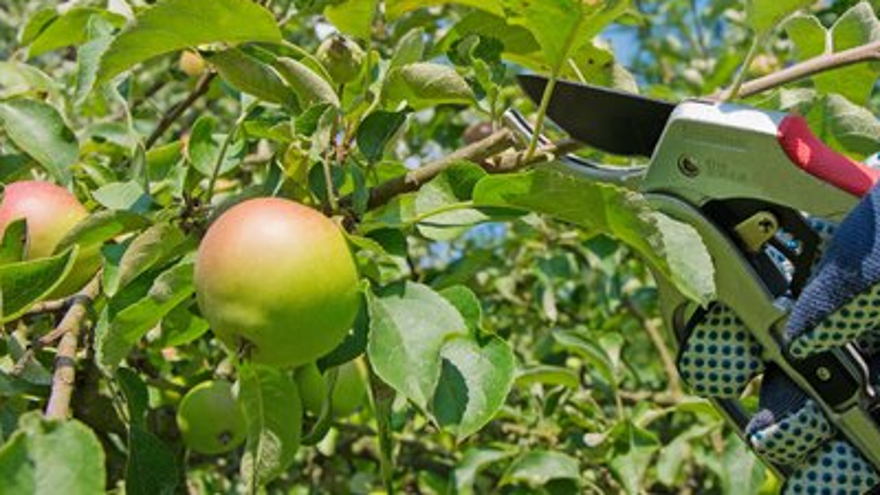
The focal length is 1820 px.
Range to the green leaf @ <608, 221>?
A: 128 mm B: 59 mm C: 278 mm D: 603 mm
D
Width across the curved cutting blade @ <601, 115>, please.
22 mm.
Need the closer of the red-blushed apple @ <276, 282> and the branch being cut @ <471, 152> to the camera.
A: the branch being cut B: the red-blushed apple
B
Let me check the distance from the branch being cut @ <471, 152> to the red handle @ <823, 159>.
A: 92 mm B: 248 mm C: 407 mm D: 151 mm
D
